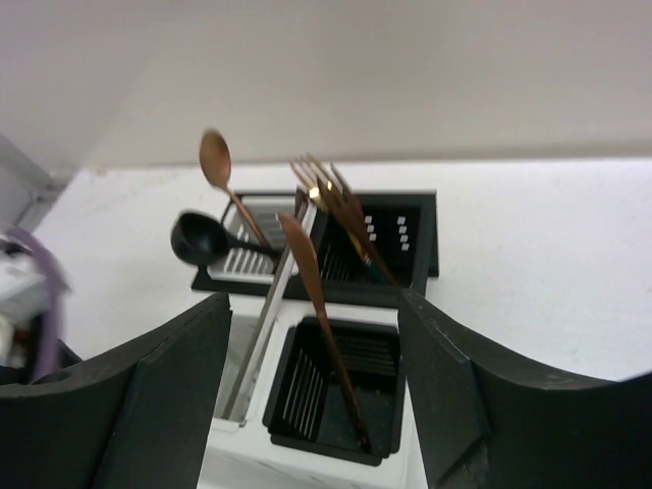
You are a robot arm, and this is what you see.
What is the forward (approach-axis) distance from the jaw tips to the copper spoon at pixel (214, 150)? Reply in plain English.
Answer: The copper spoon at pixel (214, 150) is 21.5 cm ahead.
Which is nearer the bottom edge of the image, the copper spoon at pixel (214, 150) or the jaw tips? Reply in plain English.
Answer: The jaw tips are closer to the bottom edge than the copper spoon at pixel (214, 150).
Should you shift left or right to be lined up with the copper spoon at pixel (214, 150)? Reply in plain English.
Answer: Left, no doubt.
